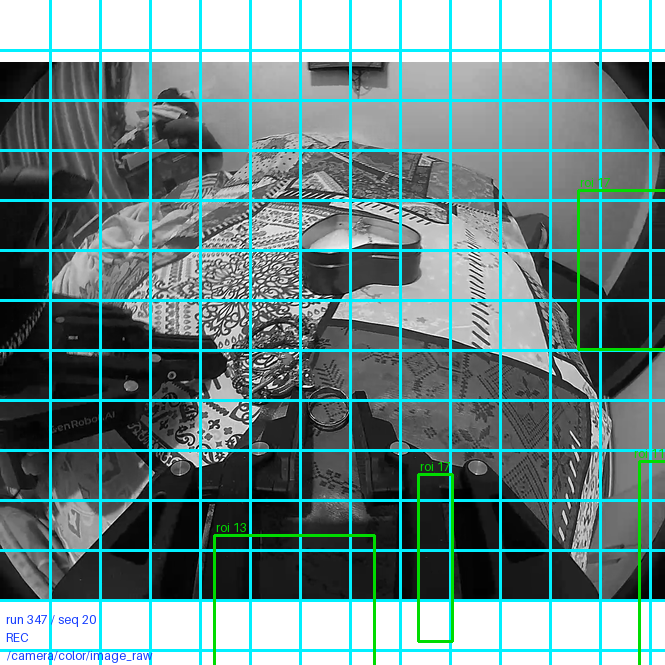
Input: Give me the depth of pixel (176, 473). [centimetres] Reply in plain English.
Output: 6.1 centimetres, roughly.
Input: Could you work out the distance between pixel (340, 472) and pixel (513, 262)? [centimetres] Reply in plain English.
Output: That's roughly 28.8 centimetres.
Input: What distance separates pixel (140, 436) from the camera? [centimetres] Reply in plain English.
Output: Its depth is about 11.0 centimetres.
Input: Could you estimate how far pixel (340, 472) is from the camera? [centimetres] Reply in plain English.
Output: 10.1 centimetres from the camera.
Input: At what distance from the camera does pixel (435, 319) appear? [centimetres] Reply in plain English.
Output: About 15.7 centimetres from the camera.
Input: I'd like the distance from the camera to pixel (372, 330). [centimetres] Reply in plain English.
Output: I'd say 15.7 centimetres.
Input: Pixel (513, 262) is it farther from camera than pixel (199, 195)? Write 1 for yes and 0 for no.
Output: 0
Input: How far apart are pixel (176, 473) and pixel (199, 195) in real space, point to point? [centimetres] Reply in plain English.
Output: Around 114.0 centimetres, point to point.
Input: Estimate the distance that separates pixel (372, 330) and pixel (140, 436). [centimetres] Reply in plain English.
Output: It comes to 15.4 centimetres.
